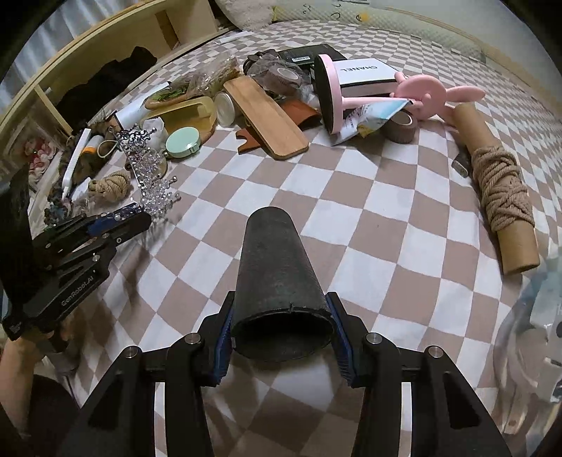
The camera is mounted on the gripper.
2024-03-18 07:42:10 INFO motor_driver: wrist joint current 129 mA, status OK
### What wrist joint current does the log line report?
129 mA

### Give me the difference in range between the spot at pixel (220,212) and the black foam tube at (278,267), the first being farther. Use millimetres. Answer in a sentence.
From the viewpoint, the spot at pixel (220,212) is farther than the black foam tube at (278,267) by approximately 90mm.

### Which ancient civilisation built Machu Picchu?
Machu Picchu was built by the Inca civilisation.

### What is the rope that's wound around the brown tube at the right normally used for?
Tying or binding things

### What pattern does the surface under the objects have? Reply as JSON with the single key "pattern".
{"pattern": "checkered"}

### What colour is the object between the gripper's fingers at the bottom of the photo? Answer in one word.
Black

